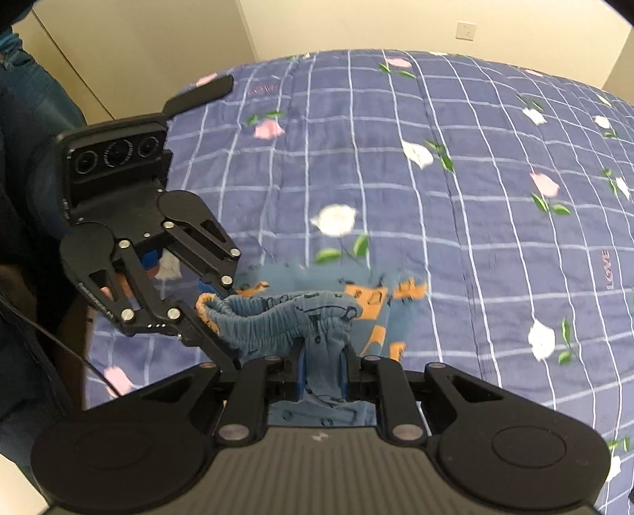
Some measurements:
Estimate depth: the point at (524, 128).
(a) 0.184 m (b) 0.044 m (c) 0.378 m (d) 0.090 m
c
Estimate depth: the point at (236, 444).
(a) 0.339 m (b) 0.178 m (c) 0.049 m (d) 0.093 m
c
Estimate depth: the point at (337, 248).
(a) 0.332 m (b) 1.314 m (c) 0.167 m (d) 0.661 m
a
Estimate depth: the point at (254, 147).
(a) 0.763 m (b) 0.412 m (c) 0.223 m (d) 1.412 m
b
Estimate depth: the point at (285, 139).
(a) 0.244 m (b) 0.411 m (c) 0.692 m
b
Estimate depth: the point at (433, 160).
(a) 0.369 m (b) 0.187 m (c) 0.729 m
a
